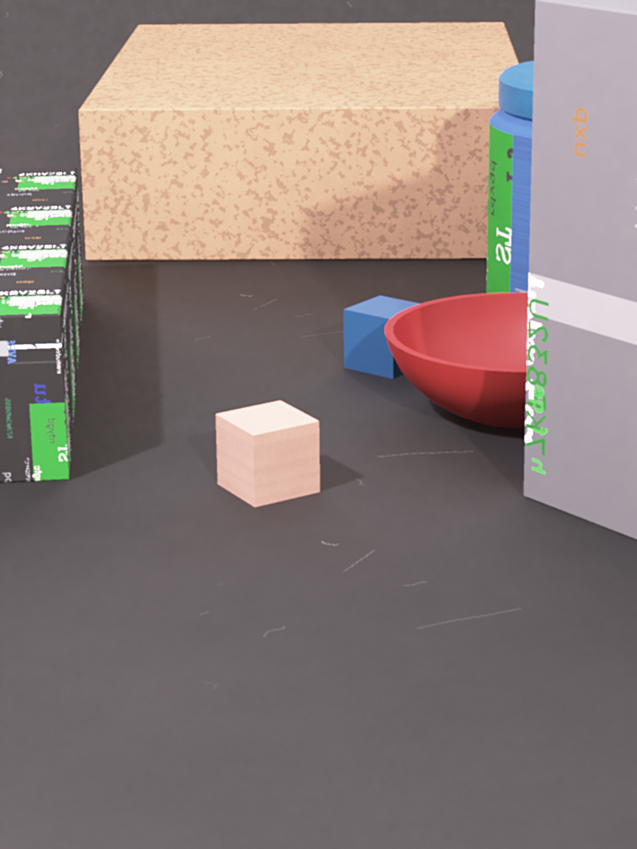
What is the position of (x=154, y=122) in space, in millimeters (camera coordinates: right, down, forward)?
(-75, -138, 952)

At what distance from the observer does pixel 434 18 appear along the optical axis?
1670mm

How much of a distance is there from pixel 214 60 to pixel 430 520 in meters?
0.462

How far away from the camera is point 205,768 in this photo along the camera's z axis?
0.519 metres

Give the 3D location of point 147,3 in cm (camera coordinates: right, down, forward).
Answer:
(-14.5, -35.7, 176.6)

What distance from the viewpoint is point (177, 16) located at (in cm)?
169.3

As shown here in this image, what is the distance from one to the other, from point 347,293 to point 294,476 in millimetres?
245

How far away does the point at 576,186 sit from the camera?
0.638 metres

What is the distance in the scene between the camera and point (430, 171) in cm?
95.6

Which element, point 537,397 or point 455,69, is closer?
point 537,397

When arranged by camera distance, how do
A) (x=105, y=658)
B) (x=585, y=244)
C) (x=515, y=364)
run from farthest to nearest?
1. (x=515, y=364)
2. (x=585, y=244)
3. (x=105, y=658)

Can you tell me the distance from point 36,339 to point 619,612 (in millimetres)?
217

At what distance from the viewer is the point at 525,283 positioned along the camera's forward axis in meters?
0.848

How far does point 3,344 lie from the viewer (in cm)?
69.0

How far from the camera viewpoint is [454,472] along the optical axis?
2.334ft

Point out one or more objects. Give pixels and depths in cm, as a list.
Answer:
- box (293, 142): 95.4 cm

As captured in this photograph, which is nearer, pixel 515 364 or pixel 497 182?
pixel 515 364

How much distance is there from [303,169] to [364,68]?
0.109 metres
